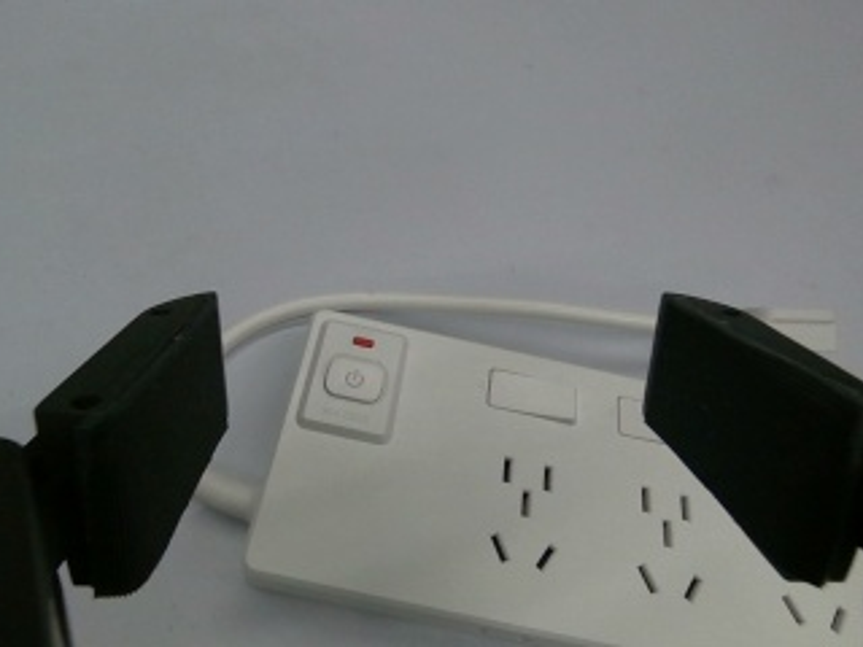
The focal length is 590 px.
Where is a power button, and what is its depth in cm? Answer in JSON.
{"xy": [354, 381], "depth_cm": 18.5}
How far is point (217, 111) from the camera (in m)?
0.271
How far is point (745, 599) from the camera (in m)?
0.168
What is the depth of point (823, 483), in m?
0.073
